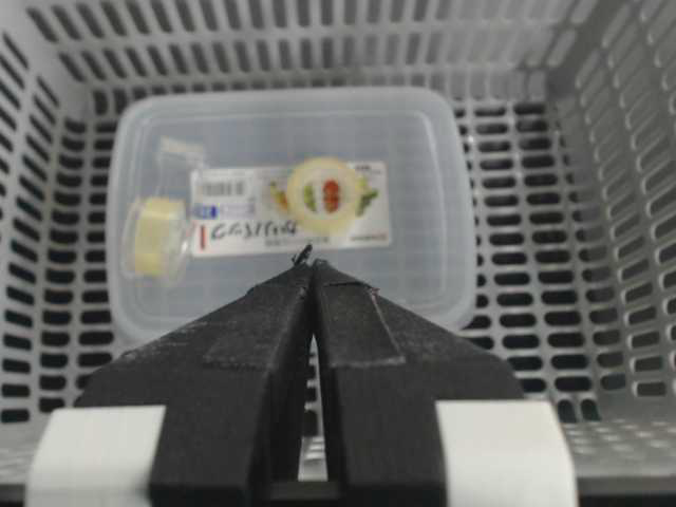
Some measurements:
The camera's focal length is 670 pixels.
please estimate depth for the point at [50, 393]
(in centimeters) 40.6cm
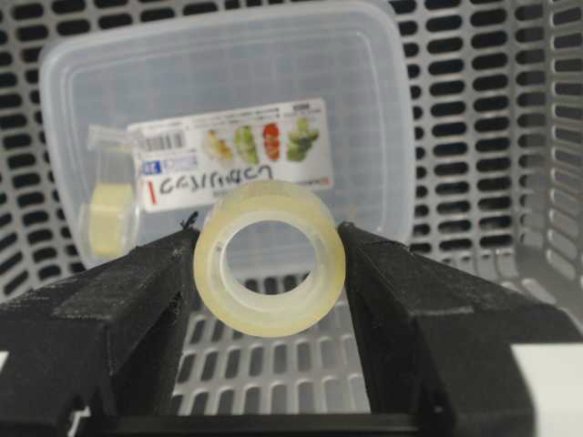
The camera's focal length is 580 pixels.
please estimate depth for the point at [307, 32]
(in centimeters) 31.8cm
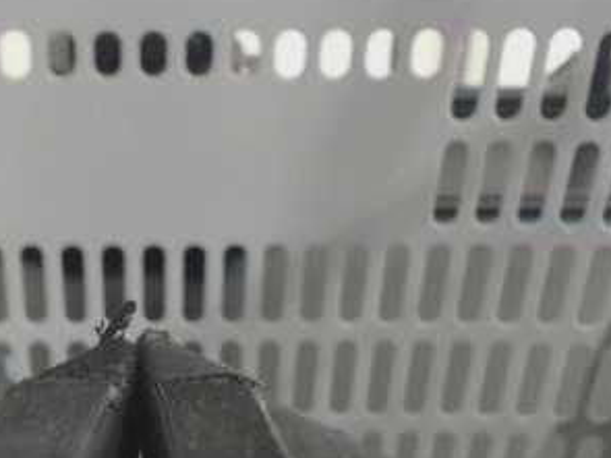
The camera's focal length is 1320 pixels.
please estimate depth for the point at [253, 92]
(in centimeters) 43.7cm
